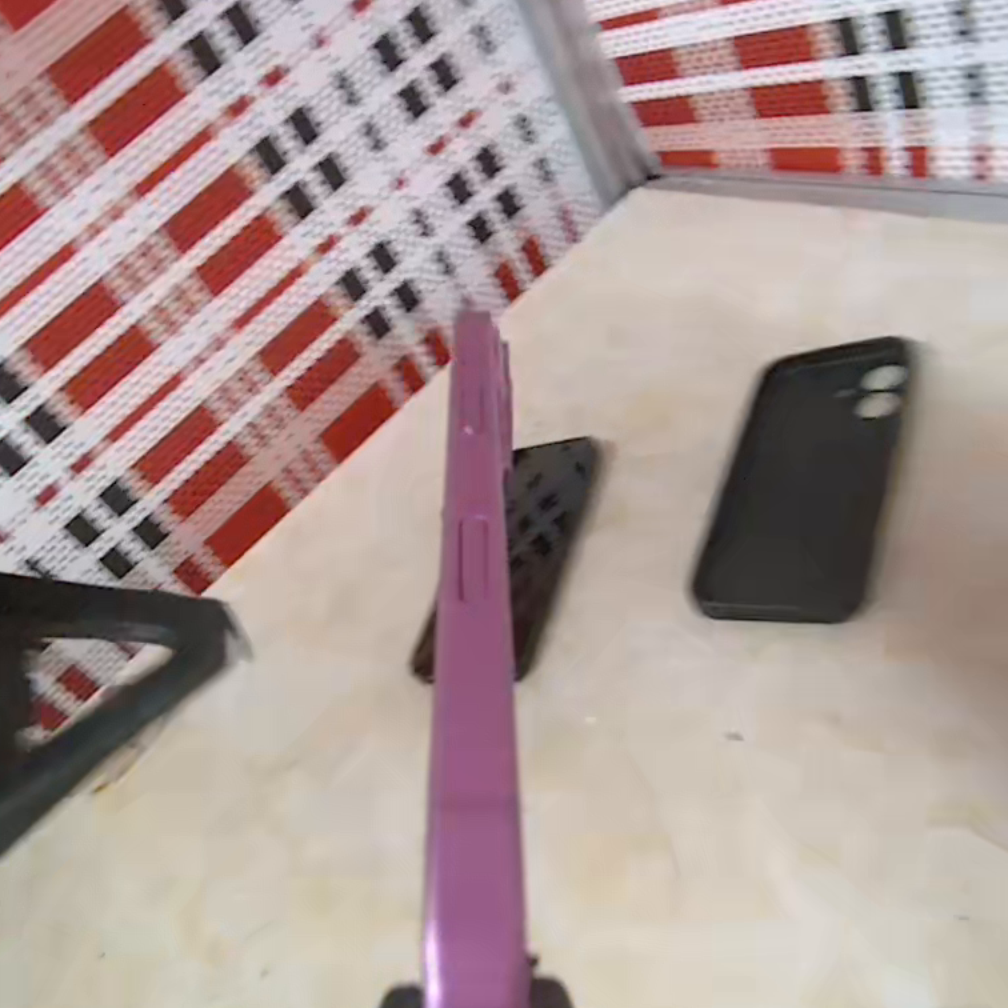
Input: Hey, how wide's the black phone case at <799, 504> in centimeters? Digits only.
Output: 7.3
